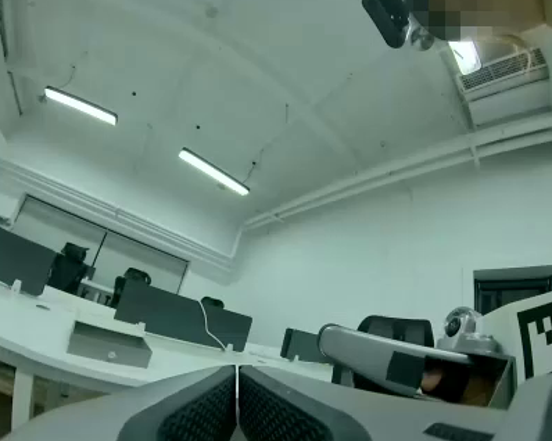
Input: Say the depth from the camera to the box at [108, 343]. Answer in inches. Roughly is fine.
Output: 15
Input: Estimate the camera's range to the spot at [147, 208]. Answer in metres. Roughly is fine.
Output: 3.35
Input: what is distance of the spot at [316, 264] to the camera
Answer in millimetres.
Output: 2898
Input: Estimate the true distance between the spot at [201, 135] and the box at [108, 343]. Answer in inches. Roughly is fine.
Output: 129
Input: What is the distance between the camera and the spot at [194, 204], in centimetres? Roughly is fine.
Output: 397
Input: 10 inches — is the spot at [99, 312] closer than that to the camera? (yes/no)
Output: No
